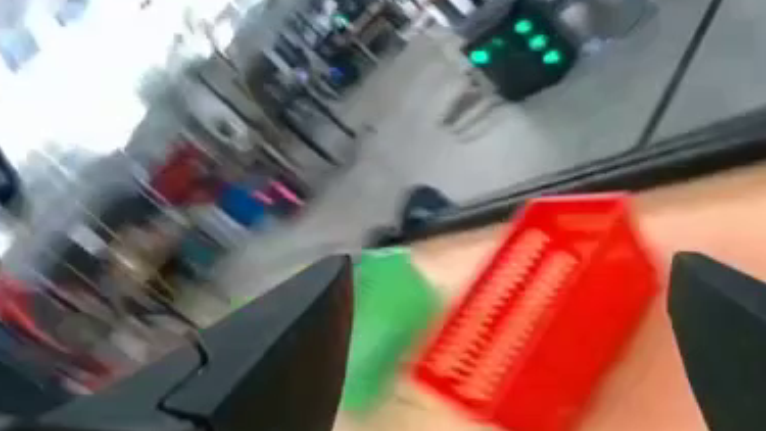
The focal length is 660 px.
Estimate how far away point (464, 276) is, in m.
0.62
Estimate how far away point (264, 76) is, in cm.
480.9
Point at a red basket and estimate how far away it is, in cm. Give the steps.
Pixel: (556, 315)
Edges: (481, 417), (618, 194)
Size in pixels = √((618 − 481)² + (417 − 194)²) = 262 px
Physical size ≈ 14.6 cm
Distance from the camera = focal length × physical size ÷ size in pixels = 660 × 14.6 ÷ 262 = 36.8 cm
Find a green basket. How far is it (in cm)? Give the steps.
Pixel: (399, 305)
Edges: (386, 392), (402, 248)
Size in pixels = √((402 − 386)² + (392 − 248)²) = 145 px
Physical size ≈ 12.8 cm
Distance from the camera = focal length × physical size ÷ size in pixels = 660 × 12.8 ÷ 145 = 58.3 cm
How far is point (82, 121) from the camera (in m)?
4.80
